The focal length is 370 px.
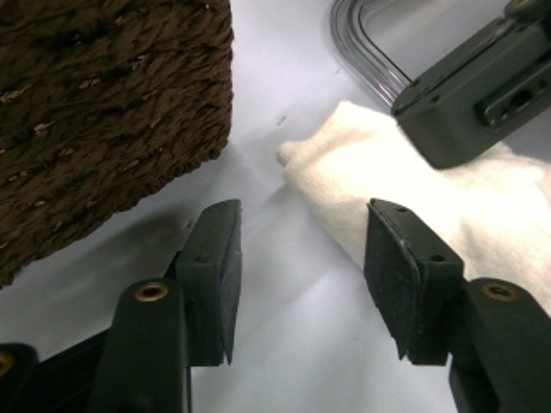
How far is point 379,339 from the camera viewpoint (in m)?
0.120

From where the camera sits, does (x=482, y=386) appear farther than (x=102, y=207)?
No

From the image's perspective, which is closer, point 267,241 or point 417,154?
point 417,154

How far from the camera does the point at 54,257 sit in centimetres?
11.5

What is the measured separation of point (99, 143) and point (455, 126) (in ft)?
0.310

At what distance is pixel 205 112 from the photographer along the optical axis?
4.32 inches

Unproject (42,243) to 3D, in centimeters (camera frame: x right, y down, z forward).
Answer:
(-6.5, 1.0, 10.1)

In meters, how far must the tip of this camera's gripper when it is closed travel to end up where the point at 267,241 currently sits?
0.018

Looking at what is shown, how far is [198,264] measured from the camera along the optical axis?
7.1cm

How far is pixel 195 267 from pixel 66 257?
0.223 feet

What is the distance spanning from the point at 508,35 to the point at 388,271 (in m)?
0.071

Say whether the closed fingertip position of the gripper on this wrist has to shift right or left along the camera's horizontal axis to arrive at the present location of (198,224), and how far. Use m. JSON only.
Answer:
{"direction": "left", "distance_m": 0.026}

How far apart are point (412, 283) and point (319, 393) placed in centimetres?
6.1

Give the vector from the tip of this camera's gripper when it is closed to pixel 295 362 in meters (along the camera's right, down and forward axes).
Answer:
(-0.002, 0.041, 0.001)

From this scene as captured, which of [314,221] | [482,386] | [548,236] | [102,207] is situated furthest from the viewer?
[314,221]

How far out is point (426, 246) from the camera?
0.236 feet

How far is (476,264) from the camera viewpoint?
0.091 m

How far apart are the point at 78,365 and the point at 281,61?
0.435 feet

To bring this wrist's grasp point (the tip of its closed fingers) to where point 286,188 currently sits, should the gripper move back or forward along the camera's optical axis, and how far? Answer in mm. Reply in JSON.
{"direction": "forward", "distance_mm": 22}

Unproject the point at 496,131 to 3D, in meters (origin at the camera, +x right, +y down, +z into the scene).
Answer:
(0.061, -0.021, 0.103)

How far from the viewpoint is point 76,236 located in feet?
0.358

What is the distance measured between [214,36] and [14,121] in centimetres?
4.4

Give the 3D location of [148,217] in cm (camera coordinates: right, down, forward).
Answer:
(-4.2, 0.4, 12.4)

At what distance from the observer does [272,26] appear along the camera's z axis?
0.161m

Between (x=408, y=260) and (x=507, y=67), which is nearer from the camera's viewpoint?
(x=408, y=260)

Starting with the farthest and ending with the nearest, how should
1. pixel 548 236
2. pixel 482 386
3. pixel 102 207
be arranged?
pixel 102 207 > pixel 548 236 > pixel 482 386

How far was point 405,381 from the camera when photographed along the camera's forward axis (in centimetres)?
11.6
